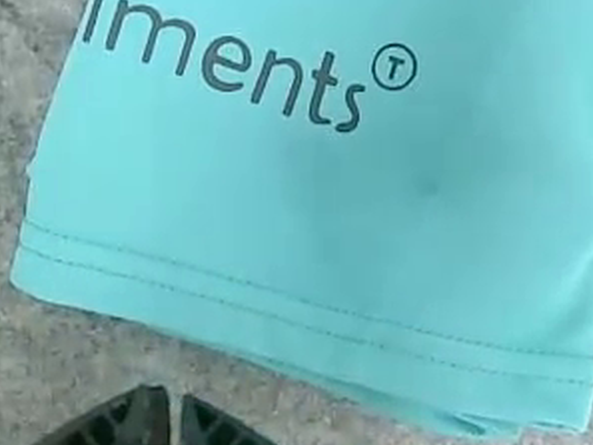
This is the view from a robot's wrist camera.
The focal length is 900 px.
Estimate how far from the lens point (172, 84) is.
0.215 meters
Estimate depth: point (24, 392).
0.261 meters
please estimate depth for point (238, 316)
0.225 meters
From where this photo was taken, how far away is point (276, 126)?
0.224 meters
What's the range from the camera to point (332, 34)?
0.227 meters
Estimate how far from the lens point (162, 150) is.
0.216 meters
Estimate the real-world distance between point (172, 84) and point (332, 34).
0.042 meters
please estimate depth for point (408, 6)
0.230 meters
